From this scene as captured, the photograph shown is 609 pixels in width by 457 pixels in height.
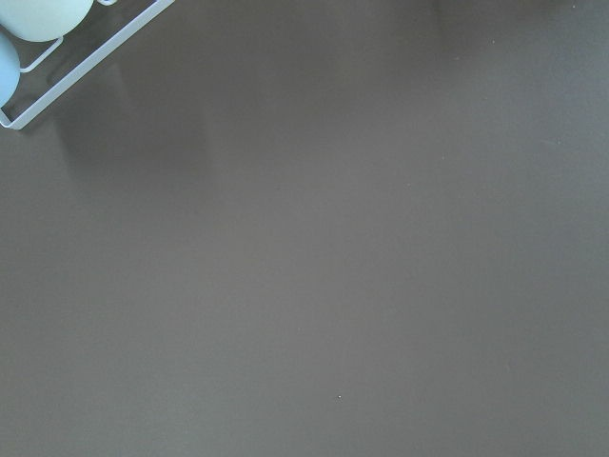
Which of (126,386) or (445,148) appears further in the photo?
(126,386)

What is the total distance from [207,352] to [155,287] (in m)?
0.071

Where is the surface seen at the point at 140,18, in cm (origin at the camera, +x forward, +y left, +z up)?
(35.6, 13.3, 17.1)

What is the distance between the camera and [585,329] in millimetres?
366

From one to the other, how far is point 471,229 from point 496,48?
0.478 feet

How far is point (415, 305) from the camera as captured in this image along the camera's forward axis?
0.368 metres

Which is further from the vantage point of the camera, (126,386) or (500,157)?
(126,386)

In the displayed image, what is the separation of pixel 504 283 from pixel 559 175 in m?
0.097

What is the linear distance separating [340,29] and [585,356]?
336 mm

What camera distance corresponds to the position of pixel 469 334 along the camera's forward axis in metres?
0.369

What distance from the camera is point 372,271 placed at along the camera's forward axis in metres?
0.367

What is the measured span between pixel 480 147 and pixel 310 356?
222 mm

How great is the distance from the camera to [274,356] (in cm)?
37.5

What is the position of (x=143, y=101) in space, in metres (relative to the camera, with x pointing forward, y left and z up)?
(0.362, 0.132, 0.106)

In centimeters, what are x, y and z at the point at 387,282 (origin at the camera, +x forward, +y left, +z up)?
(36.8, -6.9, -4.2)

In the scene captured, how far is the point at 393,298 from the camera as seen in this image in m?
0.369

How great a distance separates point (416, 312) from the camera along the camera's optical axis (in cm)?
36.9

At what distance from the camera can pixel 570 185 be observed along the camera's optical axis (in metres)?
0.357

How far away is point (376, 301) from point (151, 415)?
217mm

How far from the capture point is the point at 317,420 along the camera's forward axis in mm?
378
